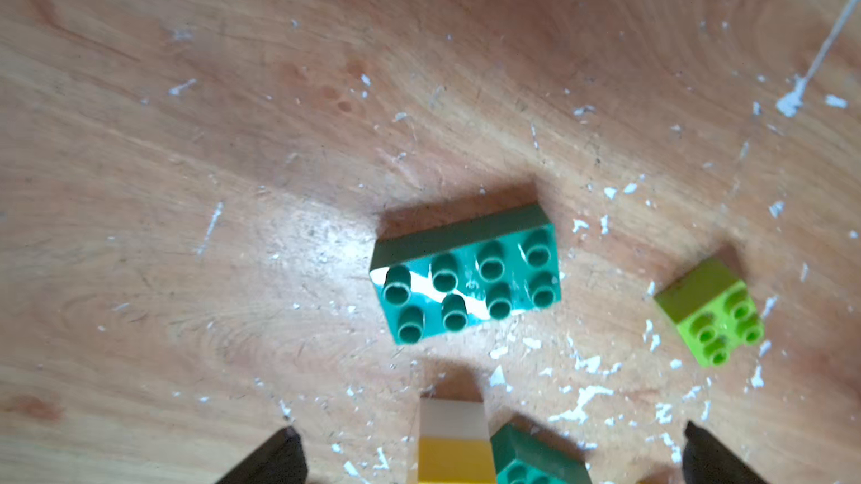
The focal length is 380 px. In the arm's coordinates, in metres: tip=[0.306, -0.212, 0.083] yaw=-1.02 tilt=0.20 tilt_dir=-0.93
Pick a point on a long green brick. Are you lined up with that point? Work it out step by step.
Long green brick: pixel (464, 280)
Going straight down, the gripper lands at: (462, 327)
Offset right in the picture ≈ 0.002 m
Offset up in the picture ≈ 0.016 m
Picture right, in the arm's axes = (cos(yaw), sin(yaw)) = (cos(-1.02), sin(-1.02)) = (0.523, -0.852)
Picture up, in the arm's axes = (-sin(yaw), cos(yaw)) = (0.852, 0.523)
Move = offset right × picture right + offset up × picture up = 0.002 × (0.523, -0.852) + 0.016 × (0.852, 0.523) = (0.015, 0.007) m
Target = tip + move = (0.306, -0.212) + (0.015, 0.007) = (0.321, -0.205) m
Distance to move = √(0.015² + 0.007²) = 0.017 m
Lined up (within 0.02 m)? 0.017 < 0.02, so yes
